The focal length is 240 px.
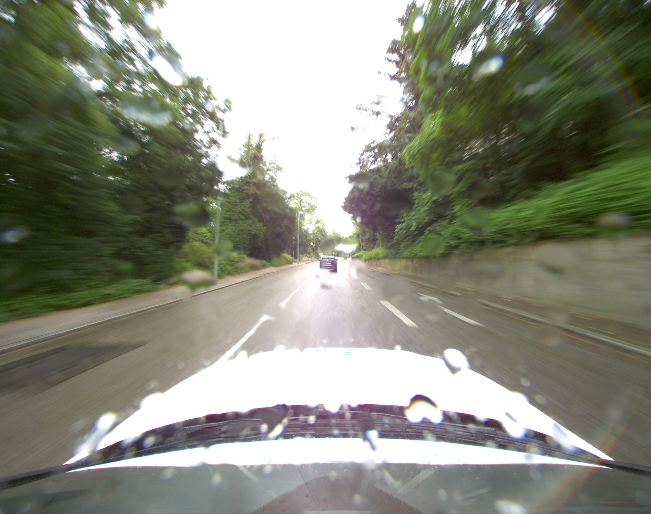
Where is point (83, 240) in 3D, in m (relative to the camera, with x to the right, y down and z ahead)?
(-7.97, -0.50, 7.87)

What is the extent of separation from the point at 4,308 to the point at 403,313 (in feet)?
33.7

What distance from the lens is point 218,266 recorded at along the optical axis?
17.7 m

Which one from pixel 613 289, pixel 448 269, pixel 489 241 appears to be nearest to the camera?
pixel 613 289

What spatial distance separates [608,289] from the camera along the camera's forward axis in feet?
17.7

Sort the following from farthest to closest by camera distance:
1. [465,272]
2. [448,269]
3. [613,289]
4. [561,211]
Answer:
1. [448,269]
2. [465,272]
3. [561,211]
4. [613,289]

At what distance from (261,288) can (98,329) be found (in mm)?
6680

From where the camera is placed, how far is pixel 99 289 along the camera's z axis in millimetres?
8648

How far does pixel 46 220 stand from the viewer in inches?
268

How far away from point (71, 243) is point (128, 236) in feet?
10.9

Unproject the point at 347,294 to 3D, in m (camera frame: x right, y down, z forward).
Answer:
(0.70, 1.53, 9.67)

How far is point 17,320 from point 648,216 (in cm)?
1460

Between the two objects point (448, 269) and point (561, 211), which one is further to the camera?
point (448, 269)

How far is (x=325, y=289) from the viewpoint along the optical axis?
11.2 meters

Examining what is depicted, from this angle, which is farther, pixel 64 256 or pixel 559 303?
pixel 64 256

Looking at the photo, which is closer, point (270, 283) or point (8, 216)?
point (8, 216)

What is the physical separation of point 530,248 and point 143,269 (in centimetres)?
1490

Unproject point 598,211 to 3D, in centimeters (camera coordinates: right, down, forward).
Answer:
(614, -100, 557)

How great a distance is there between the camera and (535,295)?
737 cm

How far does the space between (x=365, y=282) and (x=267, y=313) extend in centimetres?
794

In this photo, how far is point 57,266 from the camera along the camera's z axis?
23.8 feet

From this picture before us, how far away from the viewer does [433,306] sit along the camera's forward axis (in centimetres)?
729

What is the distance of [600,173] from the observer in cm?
536
